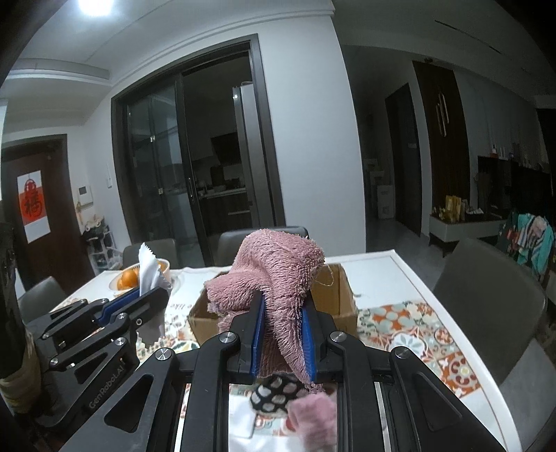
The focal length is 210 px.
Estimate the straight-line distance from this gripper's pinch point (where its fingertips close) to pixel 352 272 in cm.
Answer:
53.3

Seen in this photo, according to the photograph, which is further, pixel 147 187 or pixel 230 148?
pixel 230 148

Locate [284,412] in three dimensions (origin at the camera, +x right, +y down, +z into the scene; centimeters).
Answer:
(0.5, 24.7, 23.4)

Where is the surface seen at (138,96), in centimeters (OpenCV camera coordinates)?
(-136.7, -137.3, 136.9)

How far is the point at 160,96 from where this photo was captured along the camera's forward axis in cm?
137.9

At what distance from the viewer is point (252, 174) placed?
166.3 centimetres

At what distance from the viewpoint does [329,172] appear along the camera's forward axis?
138.7cm

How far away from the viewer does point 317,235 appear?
5.084ft

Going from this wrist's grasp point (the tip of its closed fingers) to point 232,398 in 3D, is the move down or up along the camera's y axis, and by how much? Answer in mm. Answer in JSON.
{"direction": "down", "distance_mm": 220}

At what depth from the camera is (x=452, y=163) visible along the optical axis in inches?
70.94

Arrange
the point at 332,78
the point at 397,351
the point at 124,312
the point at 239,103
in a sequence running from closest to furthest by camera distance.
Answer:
1. the point at 397,351
2. the point at 124,312
3. the point at 332,78
4. the point at 239,103

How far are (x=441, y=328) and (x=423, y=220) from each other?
2.547 metres

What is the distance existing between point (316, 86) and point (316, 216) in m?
0.937

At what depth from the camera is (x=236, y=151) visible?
3.413 meters

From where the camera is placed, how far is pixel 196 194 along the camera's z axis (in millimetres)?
1658

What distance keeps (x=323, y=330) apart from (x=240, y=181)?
3.800m

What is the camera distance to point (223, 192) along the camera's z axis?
11.506ft

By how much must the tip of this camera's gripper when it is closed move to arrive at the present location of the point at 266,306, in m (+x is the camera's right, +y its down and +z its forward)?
(-0.009, -0.003, -0.024)

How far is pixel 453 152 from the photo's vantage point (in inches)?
68.86

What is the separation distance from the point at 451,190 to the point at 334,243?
1783 millimetres

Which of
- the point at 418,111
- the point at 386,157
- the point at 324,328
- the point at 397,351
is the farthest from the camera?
the point at 386,157

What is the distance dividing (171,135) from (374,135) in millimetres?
3124

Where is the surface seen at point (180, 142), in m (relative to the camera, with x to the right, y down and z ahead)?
(-0.829, -0.794, 1.494)

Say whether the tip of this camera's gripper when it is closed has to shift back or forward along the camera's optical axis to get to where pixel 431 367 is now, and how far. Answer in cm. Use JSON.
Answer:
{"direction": "forward", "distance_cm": 12.0}

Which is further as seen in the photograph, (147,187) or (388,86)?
(388,86)

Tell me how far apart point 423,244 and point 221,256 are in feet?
7.989
